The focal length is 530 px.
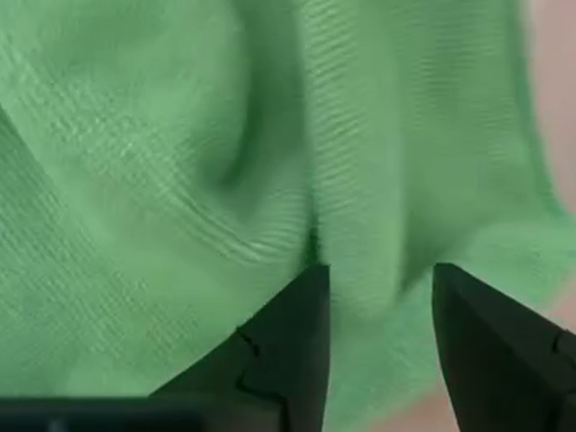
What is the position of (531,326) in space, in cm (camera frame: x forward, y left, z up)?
(7.3, -3.5, -1.6)

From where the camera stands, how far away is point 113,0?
13.1 cm

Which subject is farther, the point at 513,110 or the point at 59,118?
the point at 513,110

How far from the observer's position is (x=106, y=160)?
0.419 feet

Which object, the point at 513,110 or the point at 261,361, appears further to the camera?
the point at 513,110

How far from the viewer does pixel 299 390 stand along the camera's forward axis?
6.9cm

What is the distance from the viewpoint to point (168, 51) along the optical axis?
0.135 metres

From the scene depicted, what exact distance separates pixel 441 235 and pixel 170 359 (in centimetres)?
8.7

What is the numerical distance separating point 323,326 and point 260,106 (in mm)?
83

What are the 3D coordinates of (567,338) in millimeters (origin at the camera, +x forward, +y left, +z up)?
(70, -38, -17)

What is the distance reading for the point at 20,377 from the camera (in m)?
0.140

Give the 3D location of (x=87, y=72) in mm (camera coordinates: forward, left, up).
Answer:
(128, 47, 34)

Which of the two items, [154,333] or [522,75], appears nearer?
[154,333]

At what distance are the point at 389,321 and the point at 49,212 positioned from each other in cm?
9.3

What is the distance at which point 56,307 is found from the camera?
5.51 inches

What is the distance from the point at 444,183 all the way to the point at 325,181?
52 mm

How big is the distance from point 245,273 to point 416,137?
0.069 meters

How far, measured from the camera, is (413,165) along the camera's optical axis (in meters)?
0.161

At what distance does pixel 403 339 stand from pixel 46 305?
94 mm

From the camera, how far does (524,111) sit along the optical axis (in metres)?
0.176

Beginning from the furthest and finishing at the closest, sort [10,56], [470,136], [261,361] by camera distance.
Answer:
1. [470,136]
2. [10,56]
3. [261,361]

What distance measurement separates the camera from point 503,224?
0.170m

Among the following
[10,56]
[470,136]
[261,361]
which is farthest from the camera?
[470,136]
